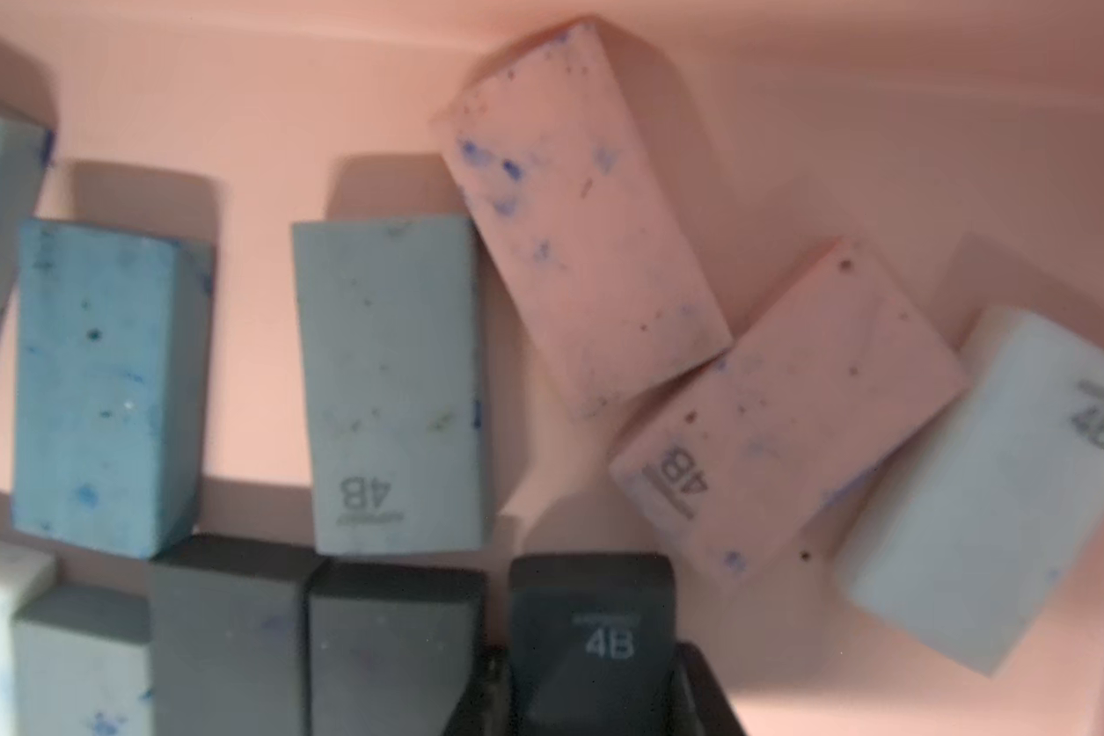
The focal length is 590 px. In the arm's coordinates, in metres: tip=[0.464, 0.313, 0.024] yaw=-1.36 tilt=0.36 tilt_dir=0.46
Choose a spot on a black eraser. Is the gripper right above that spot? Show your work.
Black eraser: pixel (593, 625)
Spot straight below the gripper: (577, 666)
Error right in the picture ≈ 0.003 m
Error up in the picture ≈ 0.014 m
Picture right, in the arm's axes = (cos(yaw), sin(yaw)) = (cos(-1.36), sin(-1.36)) = (0.209, -0.978)
Picture up, in the arm's axes = (-sin(yaw), cos(yaw)) = (0.978, 0.209)
Move = error right · picture right + error up · picture up = 0.003 · (0.209, -0.978) + 0.014 · (0.978, 0.209) = (0.014, 0.000) m
Target = tip + move = (0.464, 0.313) + (0.014, 0.000) = (0.478, 0.313) m
Distance to move = √(0.014² + 0.000²) = 0.014 m
Lined up (within 0.02 m)? 0.014 < 0.02, so yes
